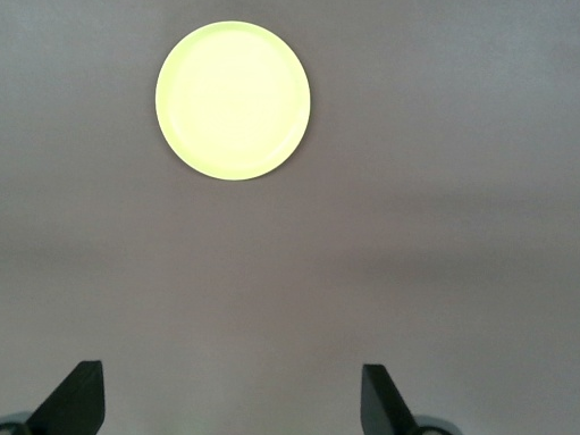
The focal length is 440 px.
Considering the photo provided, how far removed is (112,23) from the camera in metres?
0.508

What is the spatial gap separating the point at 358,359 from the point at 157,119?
1.437 ft

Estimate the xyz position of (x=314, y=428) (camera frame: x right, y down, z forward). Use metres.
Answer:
(0.038, 0.326, 0.680)

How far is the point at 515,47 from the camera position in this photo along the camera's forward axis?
543 mm

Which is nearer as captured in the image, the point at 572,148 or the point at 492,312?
the point at 572,148

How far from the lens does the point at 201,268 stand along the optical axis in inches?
23.57

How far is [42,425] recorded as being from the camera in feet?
0.361

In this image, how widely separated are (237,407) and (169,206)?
1.070 ft

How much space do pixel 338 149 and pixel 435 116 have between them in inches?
4.99

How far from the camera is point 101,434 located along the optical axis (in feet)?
2.180

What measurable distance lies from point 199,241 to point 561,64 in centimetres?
50.6

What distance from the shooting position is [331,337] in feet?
2.095

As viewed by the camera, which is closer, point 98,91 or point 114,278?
point 98,91

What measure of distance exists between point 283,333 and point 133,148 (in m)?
0.328

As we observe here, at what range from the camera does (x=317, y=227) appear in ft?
1.941

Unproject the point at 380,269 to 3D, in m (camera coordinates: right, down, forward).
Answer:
(0.124, 0.072, 0.613)

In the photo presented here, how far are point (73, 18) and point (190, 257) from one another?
32.7 centimetres

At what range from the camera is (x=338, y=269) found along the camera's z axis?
610 mm

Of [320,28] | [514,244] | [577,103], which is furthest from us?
[514,244]

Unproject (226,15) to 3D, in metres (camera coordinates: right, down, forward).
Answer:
(-0.076, -0.240, 0.514)

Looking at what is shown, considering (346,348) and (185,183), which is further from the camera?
(346,348)

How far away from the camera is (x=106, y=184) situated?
1.837 feet

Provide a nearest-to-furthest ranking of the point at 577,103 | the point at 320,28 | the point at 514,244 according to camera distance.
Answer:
the point at 320,28 < the point at 577,103 < the point at 514,244
